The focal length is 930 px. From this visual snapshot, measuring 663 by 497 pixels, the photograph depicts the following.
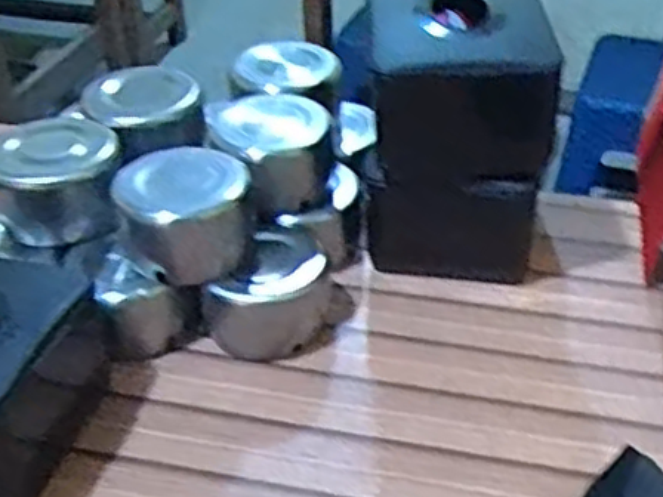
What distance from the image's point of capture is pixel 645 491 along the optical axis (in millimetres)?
470

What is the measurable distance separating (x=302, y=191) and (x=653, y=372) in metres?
0.254

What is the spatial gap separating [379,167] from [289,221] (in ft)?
0.250

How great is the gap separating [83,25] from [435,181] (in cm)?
212.5

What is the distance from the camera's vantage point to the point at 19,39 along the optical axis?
2.329 meters

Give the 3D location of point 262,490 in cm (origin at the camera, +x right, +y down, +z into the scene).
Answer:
(-3.6, 12.9, 50.8)

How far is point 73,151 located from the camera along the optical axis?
0.605m

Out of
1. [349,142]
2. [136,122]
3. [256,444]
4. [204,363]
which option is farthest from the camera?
[349,142]

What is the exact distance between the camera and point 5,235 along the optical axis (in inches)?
24.60

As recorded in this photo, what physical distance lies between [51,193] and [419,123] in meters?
0.240

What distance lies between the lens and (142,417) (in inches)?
21.82

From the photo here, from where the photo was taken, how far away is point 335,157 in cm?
65.0

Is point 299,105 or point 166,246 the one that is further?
point 299,105

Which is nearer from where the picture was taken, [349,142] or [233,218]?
[233,218]

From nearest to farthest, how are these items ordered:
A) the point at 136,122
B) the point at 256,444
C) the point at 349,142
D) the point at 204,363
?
the point at 256,444
the point at 204,363
the point at 136,122
the point at 349,142

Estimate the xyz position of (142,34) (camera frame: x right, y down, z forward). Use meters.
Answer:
(-0.520, -0.595, 2.609)

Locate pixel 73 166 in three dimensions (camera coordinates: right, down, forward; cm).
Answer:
(-16.5, -5.3, 61.3)

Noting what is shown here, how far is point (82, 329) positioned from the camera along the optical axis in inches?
22.41

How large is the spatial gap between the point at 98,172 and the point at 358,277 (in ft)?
0.607

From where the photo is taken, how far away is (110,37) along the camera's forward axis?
2.479 metres

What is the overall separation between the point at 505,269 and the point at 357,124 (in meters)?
0.168

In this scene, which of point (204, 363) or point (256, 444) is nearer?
point (256, 444)

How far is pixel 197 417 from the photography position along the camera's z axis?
0.548 meters
